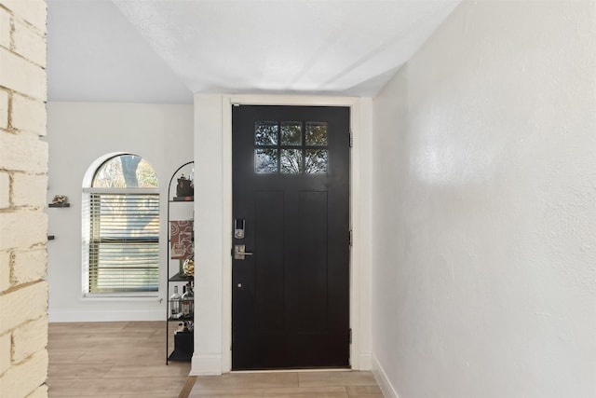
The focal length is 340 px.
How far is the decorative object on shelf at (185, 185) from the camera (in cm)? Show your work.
Edges: (182, 174), (182, 197)
Real span ≈ 21.1 cm
Span in the image = 197 - 174 = 23 px
Distance from the camera = focal length · real span / span in the image = 340 · 21.1 / 23 = 311.9 cm
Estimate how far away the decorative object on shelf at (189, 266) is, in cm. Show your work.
Edges: (188, 257), (188, 276)
Real span ≈ 16.7 cm
Span in the image = 276 - 257 = 19 px
Distance from the camera = focal length · real span / span in the image = 340 · 16.7 / 19 = 298.8 cm
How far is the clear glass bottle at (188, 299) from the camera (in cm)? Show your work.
Edges: (186, 282), (186, 317)
Real span ≈ 31.6 cm
Span in the image = 317 - 282 = 35 px
Distance from the camera = focal length · real span / span in the image = 340 · 31.6 / 35 = 307.0 cm
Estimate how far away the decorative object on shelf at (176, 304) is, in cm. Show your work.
Edges: (175, 285), (176, 318)
Real span ≈ 29.9 cm
Span in the image = √((176 - 175)² + (318 - 285)²) = 33 px
Distance from the camera = focal length · real span / span in the image = 340 · 29.9 / 33 = 308.1 cm
